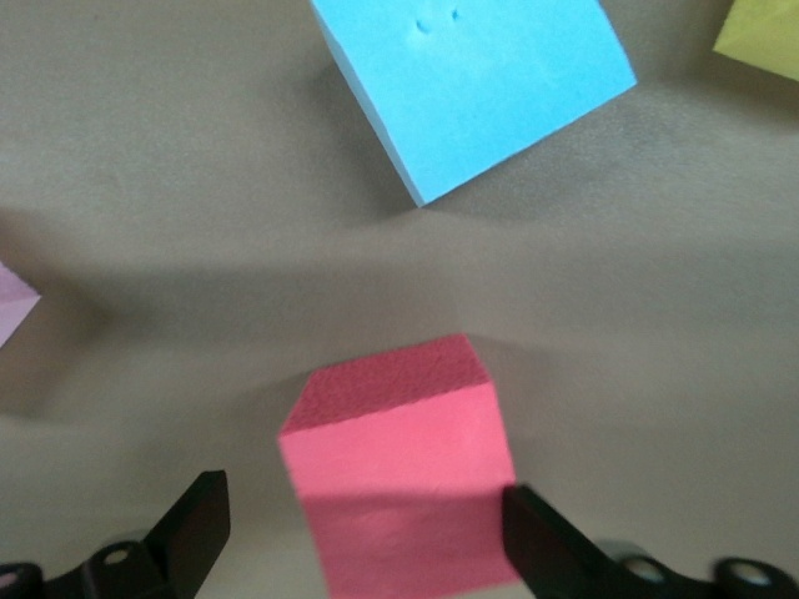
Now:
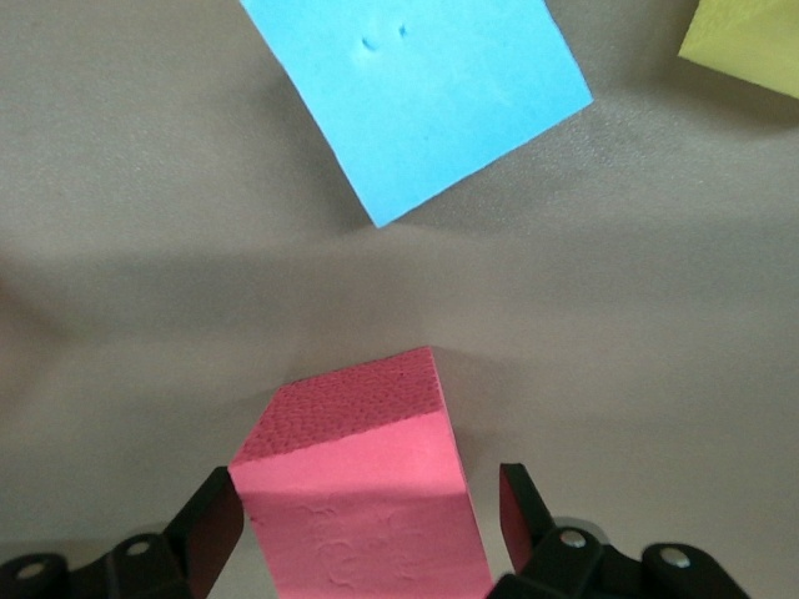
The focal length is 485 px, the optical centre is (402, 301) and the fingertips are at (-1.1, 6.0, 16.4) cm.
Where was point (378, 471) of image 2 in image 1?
[426, 442]
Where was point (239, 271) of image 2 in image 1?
[278, 254]
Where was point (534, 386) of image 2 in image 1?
[566, 375]
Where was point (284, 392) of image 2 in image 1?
[320, 374]
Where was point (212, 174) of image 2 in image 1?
[256, 160]
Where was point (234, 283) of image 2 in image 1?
[273, 267]
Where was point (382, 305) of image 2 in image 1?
[417, 291]
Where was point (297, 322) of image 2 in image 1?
[333, 306]
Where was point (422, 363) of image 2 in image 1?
[459, 347]
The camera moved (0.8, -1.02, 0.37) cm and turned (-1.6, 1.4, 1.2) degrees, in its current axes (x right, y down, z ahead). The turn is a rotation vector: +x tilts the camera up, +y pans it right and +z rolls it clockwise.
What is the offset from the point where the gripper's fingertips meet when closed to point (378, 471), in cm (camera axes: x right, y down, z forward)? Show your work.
Same point in image 1: (426, 442)
Lens distortion: small
With the camera's turn undone = (426, 442) rotated by (1.6, -1.4, -1.2) degrees = (417, 427)
Shift in y = 427 - 471 = -44 px
Pixels from centre = 427 - 301 = 126 px
Depth = (focal length * move down - pixels from centre * move ahead) / shift = (485 * (-1.02) - 126 * 0.37) / (-44) = (-494.7 - 46.62) / (-44) = -541.32 / (-44) = 12.3 cm
Right of the camera = (x - centre x) * depth / focal length = (378 - 402) * 12.3 / 485 = -0.6 cm
Down from the camera = (y - centre y) * depth / focal length = (471 - 301) * 12.3 / 485 = 4.3 cm
Offset = (right, down, depth) - fingertips = (-0.6, 4.3, 12.3) - (-1.1, 6.0, 16.4) = (0.5, -1.7, -4.1) cm
Between the fingers? no
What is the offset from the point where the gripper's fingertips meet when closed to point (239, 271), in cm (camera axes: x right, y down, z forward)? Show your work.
Same point in image 1: (278, 254)
Lens distortion: small
With the camera's turn undone = (278, 254) rotated by (1.6, -1.4, -1.2) degrees = (264, 243)
Shift in y = 243 - 271 = -28 px
Pixels from centre = 243 - 301 = -58 px
Depth = (focal length * move down - pixels from centre * move ahead) / shift = (485 * (-1.02) - (-58) * 0.37) / (-28) = (-494.7 - (-21.46)) / (-28) = -473.24 / (-28) = 16.9 cm
Right of the camera = (x - centre x) * depth / focal length = (239 - 402) * 16.9 / 485 = -5.7 cm
Down from the camera = (y - centre y) * depth / focal length = (271 - 301) * 16.9 / 485 = -1.0 cm
Offset = (right, down, depth) - fingertips = (-5.7, -1.0, 16.9) - (-1.1, 6.0, 16.4) = (-4.6, -7.0, 0.5) cm
Between the fingers? no
